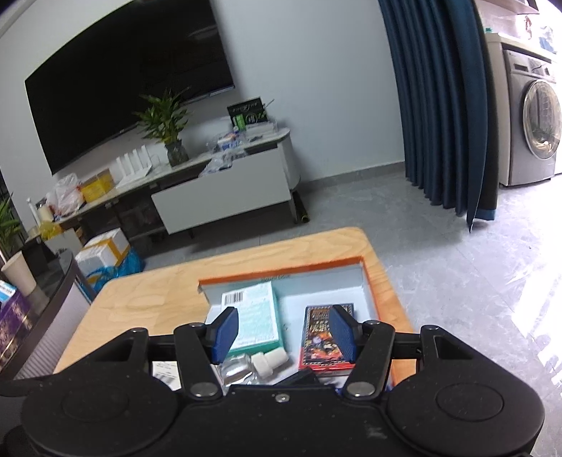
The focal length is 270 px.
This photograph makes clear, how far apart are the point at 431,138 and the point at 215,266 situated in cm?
109.6

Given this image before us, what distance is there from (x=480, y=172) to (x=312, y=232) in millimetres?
777

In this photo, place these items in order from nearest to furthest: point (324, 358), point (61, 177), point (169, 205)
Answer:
point (324, 358) → point (169, 205) → point (61, 177)

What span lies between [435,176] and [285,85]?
2.951 feet

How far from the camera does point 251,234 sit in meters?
1.34

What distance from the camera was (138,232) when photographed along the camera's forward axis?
1.31 metres

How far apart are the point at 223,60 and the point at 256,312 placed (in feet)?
4.37

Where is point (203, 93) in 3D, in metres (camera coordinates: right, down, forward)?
(-0.404, -0.717, 1.243)

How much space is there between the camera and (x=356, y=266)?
32.1 cm

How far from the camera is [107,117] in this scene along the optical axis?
1.23 metres

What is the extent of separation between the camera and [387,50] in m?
1.18

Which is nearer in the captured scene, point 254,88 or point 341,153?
point 254,88

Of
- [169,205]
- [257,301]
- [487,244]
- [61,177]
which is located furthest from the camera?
[61,177]

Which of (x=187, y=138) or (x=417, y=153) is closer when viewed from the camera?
(x=417, y=153)

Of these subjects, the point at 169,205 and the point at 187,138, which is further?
the point at 187,138

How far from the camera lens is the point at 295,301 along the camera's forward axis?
34.0cm

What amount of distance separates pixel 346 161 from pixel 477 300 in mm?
1121

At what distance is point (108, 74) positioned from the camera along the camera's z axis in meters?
1.10

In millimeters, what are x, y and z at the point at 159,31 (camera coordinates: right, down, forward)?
(-643, -1064, 1030)

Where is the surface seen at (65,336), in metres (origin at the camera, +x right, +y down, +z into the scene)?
(-0.542, 0.258, 0.468)

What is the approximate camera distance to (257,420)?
44 millimetres

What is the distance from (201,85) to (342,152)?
89.1 cm

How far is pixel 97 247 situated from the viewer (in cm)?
108.7
